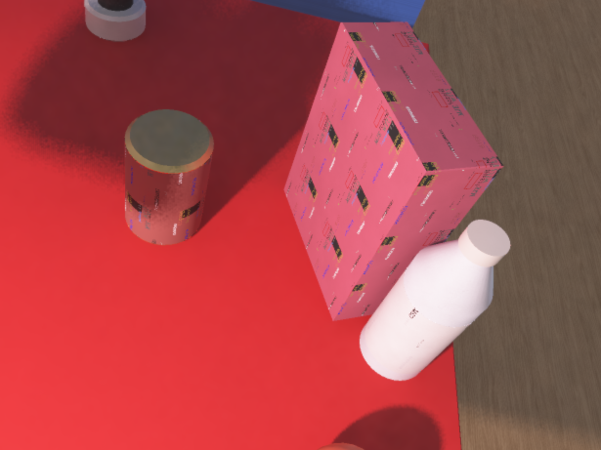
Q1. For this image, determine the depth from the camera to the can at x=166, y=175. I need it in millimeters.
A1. 448

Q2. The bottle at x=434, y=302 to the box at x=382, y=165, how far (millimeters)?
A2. 104

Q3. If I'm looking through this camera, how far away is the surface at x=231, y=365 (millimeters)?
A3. 475

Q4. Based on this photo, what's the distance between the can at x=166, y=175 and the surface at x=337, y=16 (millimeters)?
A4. 661

